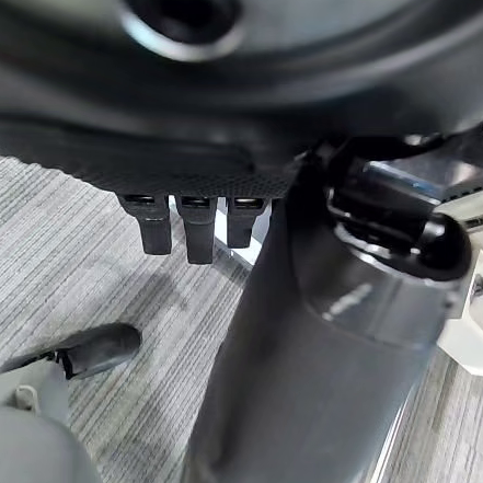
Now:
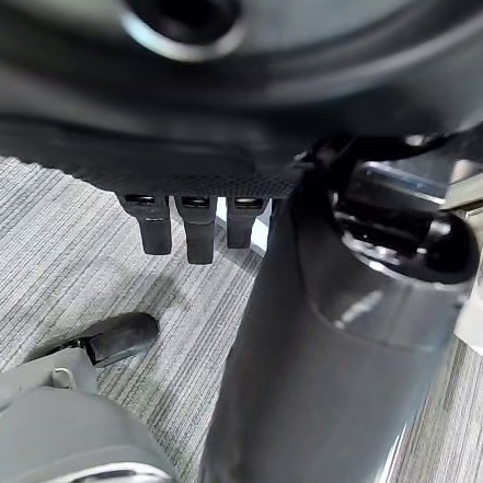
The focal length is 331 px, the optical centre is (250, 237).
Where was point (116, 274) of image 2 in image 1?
[99, 283]
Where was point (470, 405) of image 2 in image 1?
[459, 425]
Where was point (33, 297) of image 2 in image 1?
[11, 304]
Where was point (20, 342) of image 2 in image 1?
out of view
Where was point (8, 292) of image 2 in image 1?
out of view
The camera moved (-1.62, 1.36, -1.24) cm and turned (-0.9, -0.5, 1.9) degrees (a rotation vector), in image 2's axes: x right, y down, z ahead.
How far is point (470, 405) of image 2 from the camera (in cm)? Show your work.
Same point in image 1: (459, 425)
Lens distortion: small
Corrected for the turn = (459, 425) rotated by (0.9, 0.5, -1.9) degrees = (467, 412)
Disparity in y = 412 - 405 = 7 px, too small to triangulate
Estimated depth ≈ 92.1 cm
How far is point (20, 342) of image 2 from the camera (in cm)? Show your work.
Same point in image 1: out of view, so can't triangulate
Estimated depth ≈ 55.0 cm
